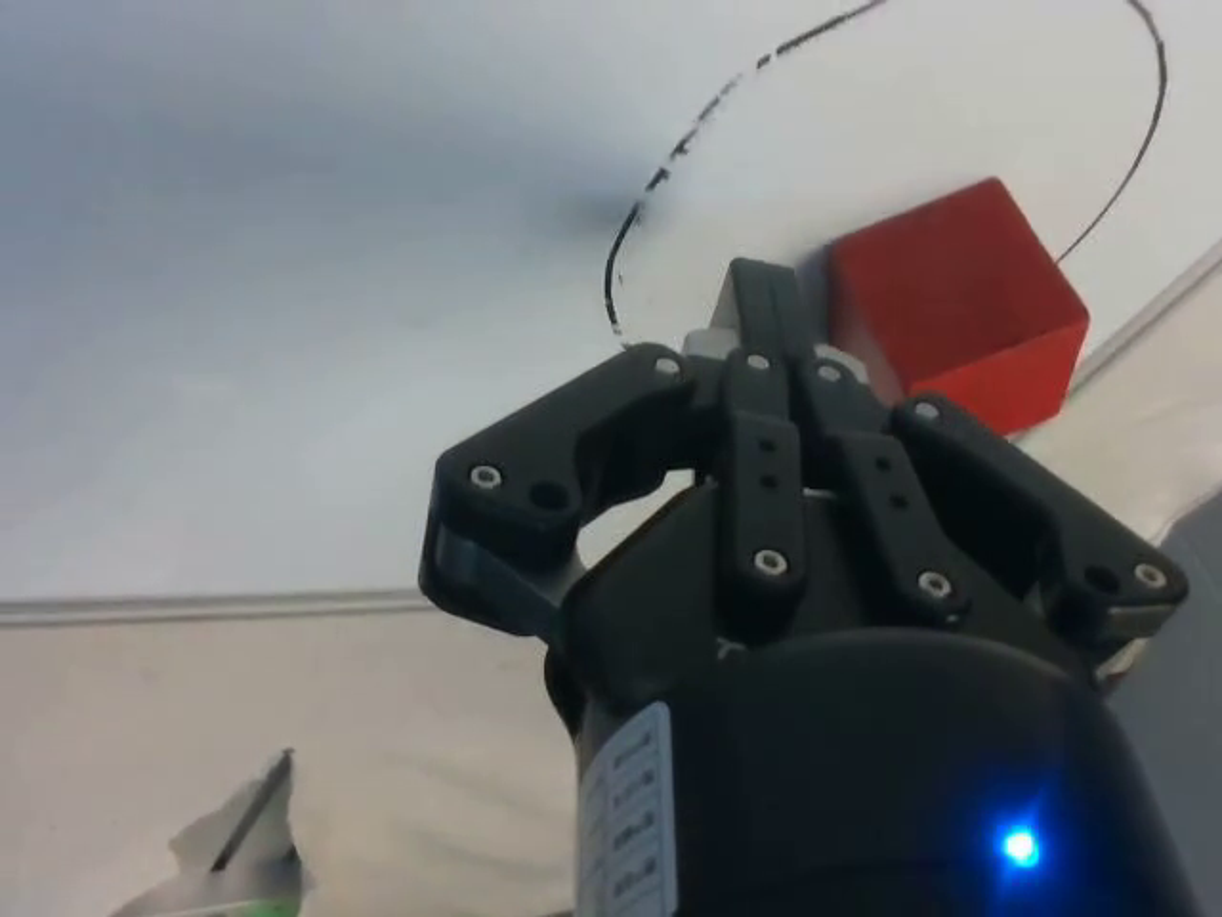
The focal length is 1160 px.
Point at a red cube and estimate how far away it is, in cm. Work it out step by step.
Location: (955, 308)
Edge pixels: (890, 218), (1030, 427)
Apparent span = √((1030 - 890)² + (427 - 218)²) = 252 px
Real span ≈ 6.9 cm
Depth = focal length × real span / apparent span = 1160 × 6.9 / 252 = 31.8 cm
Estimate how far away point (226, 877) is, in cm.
64.3
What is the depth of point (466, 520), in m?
0.154
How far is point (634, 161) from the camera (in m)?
0.266
